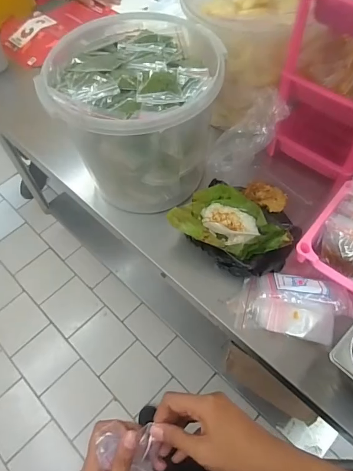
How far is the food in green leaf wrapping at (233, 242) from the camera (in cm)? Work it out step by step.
Opposite edges: (174, 207), (279, 271)
Physical span ~ 23.0 cm
Span in pixels = sqrt((279 - 174)**2 + (271 - 207)**2) = 123 px
Focal length ~ 370 px
Distance = focal length * physical span / span in pixels = 370 * 23.0 / 123 = 69.2 cm
